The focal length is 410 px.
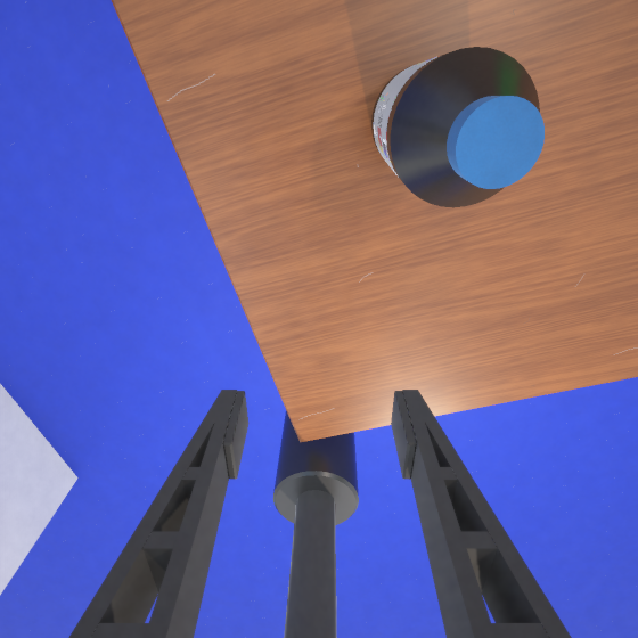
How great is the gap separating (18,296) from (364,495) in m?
1.27

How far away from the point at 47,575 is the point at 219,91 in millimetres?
2302

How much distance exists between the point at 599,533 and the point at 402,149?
1936 millimetres

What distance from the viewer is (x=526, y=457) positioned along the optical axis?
1.37 metres

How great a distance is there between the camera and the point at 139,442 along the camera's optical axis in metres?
1.39

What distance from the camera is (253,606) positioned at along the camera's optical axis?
6.154 ft

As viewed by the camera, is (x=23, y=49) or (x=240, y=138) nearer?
(x=240, y=138)

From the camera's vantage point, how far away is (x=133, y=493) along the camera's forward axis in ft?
4.99

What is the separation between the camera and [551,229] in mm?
301

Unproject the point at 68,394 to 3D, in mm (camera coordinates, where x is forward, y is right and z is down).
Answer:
(1300, -796, 241)

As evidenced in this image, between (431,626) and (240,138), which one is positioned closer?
(240,138)

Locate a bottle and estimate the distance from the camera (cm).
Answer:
(468, 140), 14.1 cm

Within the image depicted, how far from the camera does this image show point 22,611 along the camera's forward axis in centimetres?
195.6

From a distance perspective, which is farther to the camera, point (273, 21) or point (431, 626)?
point (431, 626)

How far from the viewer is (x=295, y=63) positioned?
0.839 feet

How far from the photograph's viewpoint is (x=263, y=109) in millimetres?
269

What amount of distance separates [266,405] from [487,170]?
47.92 inches

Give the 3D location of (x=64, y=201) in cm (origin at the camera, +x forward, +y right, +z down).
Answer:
(100.3, -62.5, -29.0)
